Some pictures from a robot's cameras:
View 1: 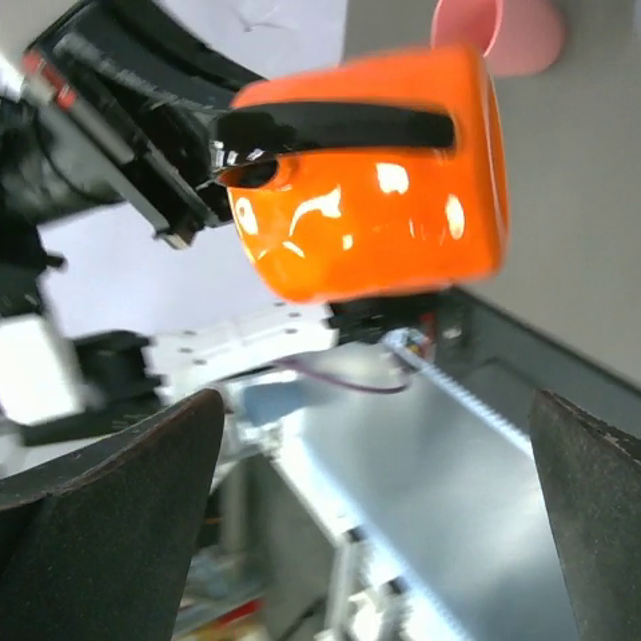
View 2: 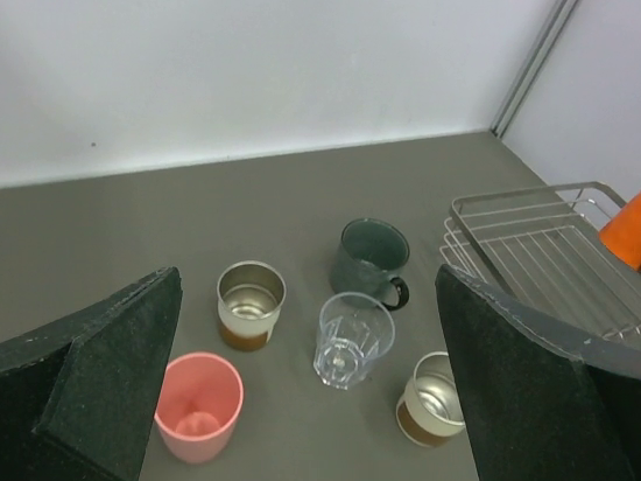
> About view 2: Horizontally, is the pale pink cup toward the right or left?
left
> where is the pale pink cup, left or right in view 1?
right
